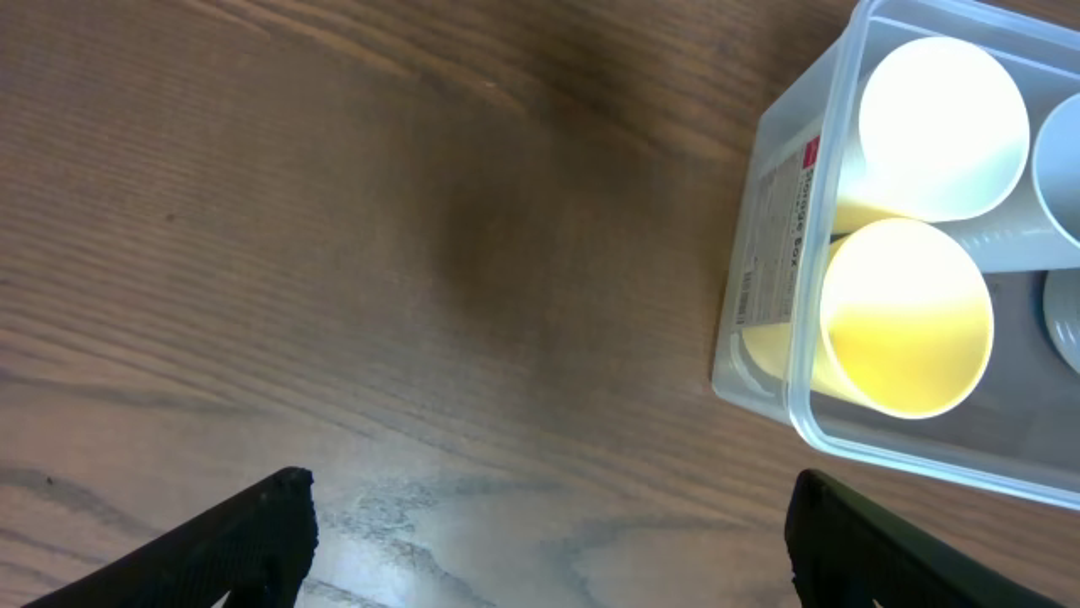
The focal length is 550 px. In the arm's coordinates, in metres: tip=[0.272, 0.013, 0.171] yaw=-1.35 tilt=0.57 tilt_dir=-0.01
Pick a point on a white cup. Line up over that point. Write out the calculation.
White cup: pixel (939, 132)
Going straight down, the gripper lands at: (488, 407)
Error right in the picture ≈ 0.177 m
Error up in the picture ≈ 0.118 m
Picture right, in the arm's axes = (cos(yaw), sin(yaw)) = (cos(-1.35), sin(-1.35)) = (0.219, -0.976)
Picture up, in the arm's axes = (-sin(yaw), cos(yaw)) = (0.976, 0.219)
Move = error right · picture right + error up · picture up = 0.177 · (0.219, -0.976) + 0.118 · (0.976, 0.219) = (0.154, -0.147) m
New position = tip + move = (0.272, 0.013) + (0.154, -0.147) = (0.426, -0.134) m
Distance to move = √(0.154² + (-0.147)²) = 0.213 m
Lined up already (within 0.02 m)? 0.213 ≥ 0.02, so no
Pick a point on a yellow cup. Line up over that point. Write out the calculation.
Yellow cup: pixel (905, 336)
Going straight down, the gripper lands at: (488, 407)
Error right in the picture ≈ 0.179 m
Error up in the picture ≈ 0.035 m
Picture right, in the arm's axes = (cos(yaw), sin(yaw)) = (cos(-1.35), sin(-1.35)) = (0.219, -0.976)
Picture up, in the arm's axes = (-sin(yaw), cos(yaw)) = (0.976, 0.219)
Move = error right · picture right + error up · picture up = 0.179 · (0.219, -0.976) + 0.035 · (0.976, 0.219) = (0.073, -0.167) m
New position = tip + move = (0.272, 0.013) + (0.073, -0.167) = (0.345, -0.154) m
Distance to move = √(0.073² + (-0.167)²) = 0.182 m
Lined up already (within 0.02 m)? 0.182 ≥ 0.02, so no
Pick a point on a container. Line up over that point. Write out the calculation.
Container: pixel (999, 446)
Going straight down, the gripper lands at: (488, 407)
Error right in the picture ≈ 0.290 m
Error up in the picture ≈ -0.024 m
Picture right, in the arm's axes = (cos(yaw), sin(yaw)) = (cos(-1.35), sin(-1.35)) = (0.219, -0.976)
Picture up, in the arm's axes = (-sin(yaw), cos(yaw)) = (0.976, 0.219)
Move = error right · picture right + error up · picture up = 0.290 · (0.219, -0.976) + (-0.024) · (0.976, 0.219) = (0.040, -0.288) m
New position = tip + move = (0.272, 0.013) + (0.040, -0.288) = (0.312, -0.275) m
Distance to move = √(0.040² + (-0.288)²) = 0.291 m
Lined up already (within 0.02 m)? 0.291 ≥ 0.02, so no
